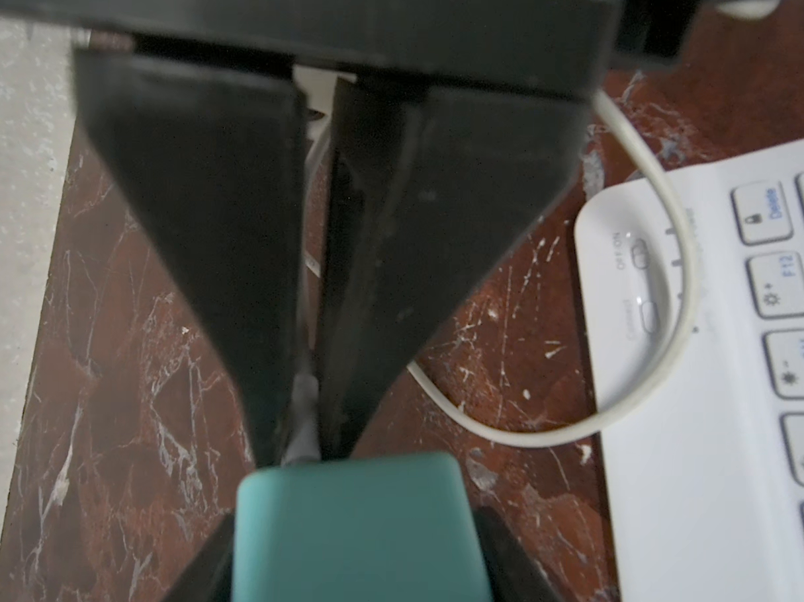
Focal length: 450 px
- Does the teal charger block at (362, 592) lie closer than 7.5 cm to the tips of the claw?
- Yes
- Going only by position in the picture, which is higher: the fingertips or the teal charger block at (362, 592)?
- The fingertips
